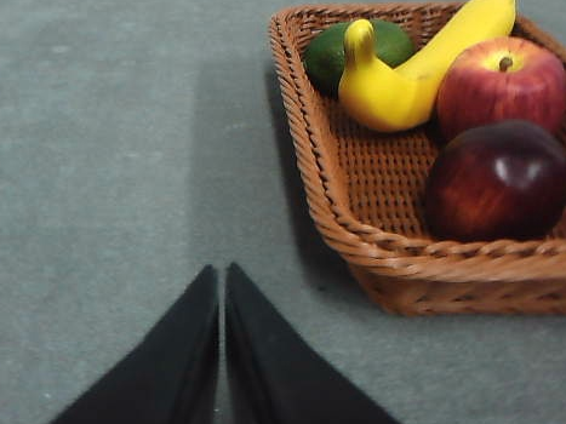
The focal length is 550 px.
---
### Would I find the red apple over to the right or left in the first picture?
right

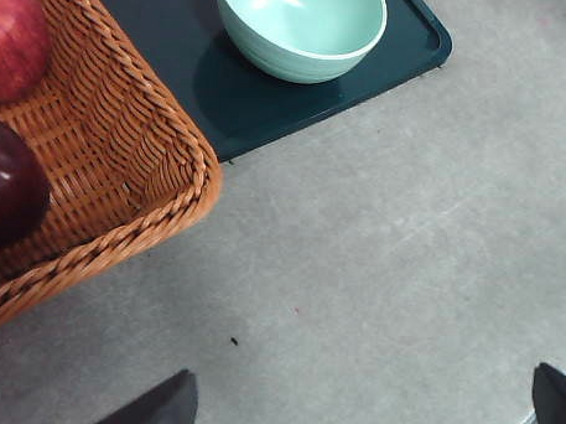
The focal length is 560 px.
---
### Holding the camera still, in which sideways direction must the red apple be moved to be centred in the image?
right

